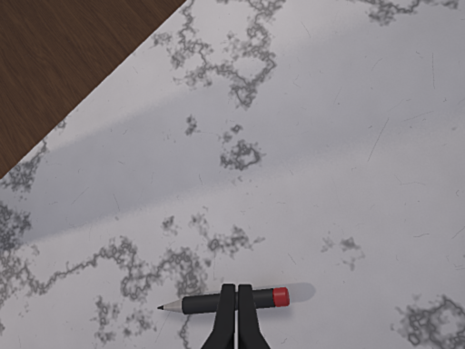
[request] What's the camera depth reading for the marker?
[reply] 22.2 centimetres
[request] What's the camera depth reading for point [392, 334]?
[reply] 20.3 centimetres
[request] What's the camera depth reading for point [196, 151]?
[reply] 25.2 centimetres
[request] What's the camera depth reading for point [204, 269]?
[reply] 23.7 centimetres
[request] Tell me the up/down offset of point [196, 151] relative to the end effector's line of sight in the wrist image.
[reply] up: 4.2 centimetres
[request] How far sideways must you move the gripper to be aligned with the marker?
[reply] left: 1.6 centimetres
